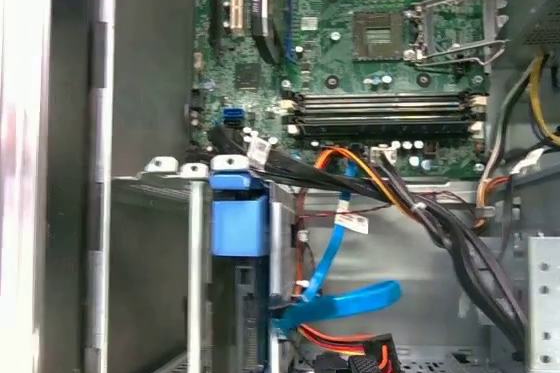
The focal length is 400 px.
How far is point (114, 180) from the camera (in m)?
0.195
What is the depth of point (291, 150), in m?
0.330
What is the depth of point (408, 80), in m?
0.326
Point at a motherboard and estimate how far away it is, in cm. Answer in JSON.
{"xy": [370, 65], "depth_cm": 32.9}
